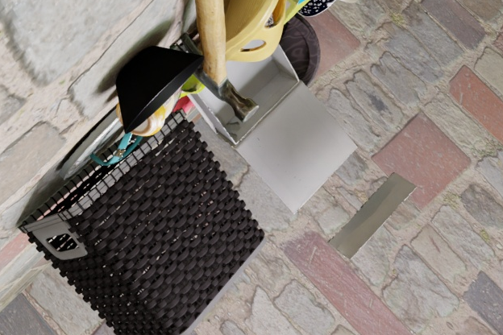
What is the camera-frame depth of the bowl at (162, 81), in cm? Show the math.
Opposite edges: (124, 130), (199, 55)
True size across the view: about 12.1 cm
Apparent size = sqrt((199 - 124)^2 + (130 - 55)^2) = 106 px
Focal length: about 740 px
Distance from the camera = focal length * true size / apparent size = 740 * 12.1 / 106 = 84.5 cm
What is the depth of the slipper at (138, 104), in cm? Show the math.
Opposite edges: (150, 46), (64, 178)
True size across the view: about 21.9 cm
Apparent size = sqrt((150 - 64)^2 + (178 - 46)^2) = 158 px
Distance from the camera = focal length * true size / apparent size = 740 * 21.9 / 158 = 102.6 cm
